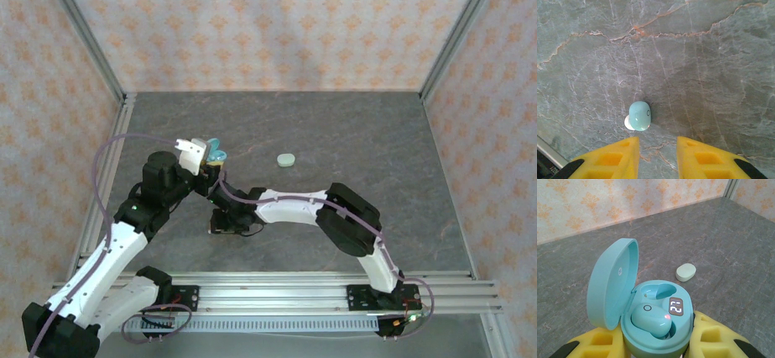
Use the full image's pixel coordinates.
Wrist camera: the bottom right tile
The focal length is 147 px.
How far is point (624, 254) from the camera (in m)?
0.092
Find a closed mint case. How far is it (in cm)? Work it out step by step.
Location: (685, 272)
Opposite edges: (676, 277), (695, 267)
Size in pixels = sqrt((695 - 676)**2 + (277 - 267)**2) = 21 px
Actual size ~ 6.1 cm
Depth = focal length * actual size / size in pixels = 147 * 6.1 / 21 = 42.7 cm
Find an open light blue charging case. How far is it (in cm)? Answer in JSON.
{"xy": [617, 287], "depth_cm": 8.9}
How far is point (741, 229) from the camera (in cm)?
58.0
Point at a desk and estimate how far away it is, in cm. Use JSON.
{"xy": [722, 235], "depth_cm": 55.1}
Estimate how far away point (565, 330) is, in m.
0.309
